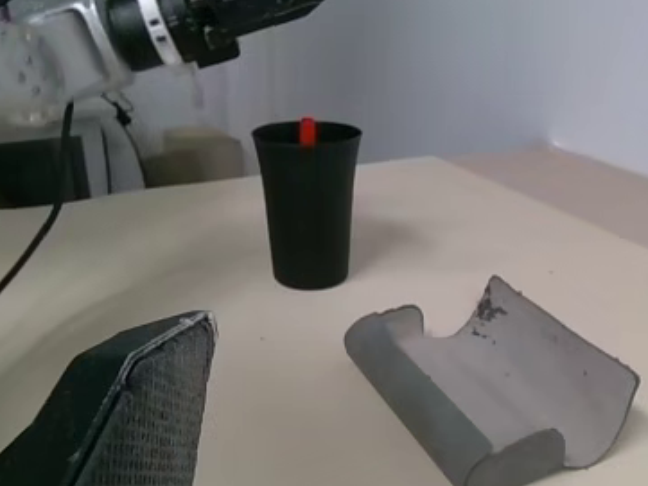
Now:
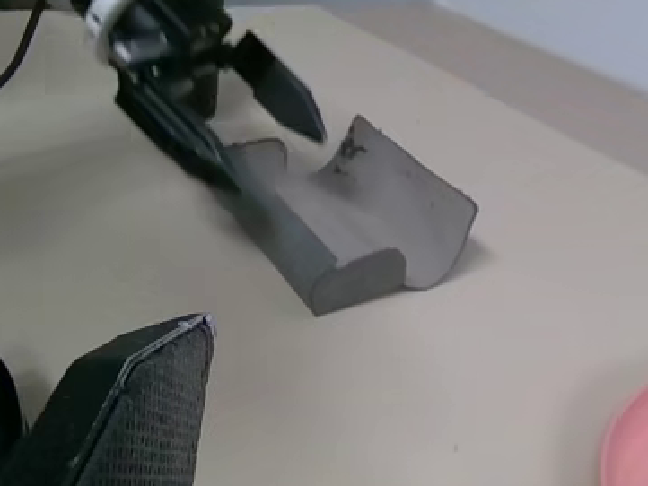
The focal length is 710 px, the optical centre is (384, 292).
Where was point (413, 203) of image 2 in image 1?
[563, 370]
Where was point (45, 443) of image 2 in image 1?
on the gripper
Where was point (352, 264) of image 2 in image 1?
[509, 449]
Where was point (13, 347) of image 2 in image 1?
out of view
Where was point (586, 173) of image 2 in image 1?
out of view
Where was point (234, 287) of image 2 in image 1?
[383, 474]
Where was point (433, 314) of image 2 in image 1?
out of view
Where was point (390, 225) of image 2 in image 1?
[539, 393]
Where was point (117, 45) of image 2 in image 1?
moved
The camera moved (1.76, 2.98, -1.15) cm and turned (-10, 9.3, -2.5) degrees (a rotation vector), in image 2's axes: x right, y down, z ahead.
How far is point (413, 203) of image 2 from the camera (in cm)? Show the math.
Match in image 1: (563, 370)
Lens distortion: small
Corrected for the turn = (563, 370) rotated by (10, -9.3, 2.5) degrees = (443, 250)
Parallax in y = 250 - 203 = 47 px
Pixels from centre = 250 - 292 = -42 px
Depth = (focal length * move down - pixels from centre * move ahead) / parallax = (710 * 2.98 - (-42) * (-1.15)) / 47 = (2115.8 - 48.3) / 47 = 2067.5 / 47 = 44.0 cm
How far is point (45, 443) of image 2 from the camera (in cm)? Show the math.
Match in image 1: it moves with the camera, so can't triangulate
Depth by eye: about 6.4 cm
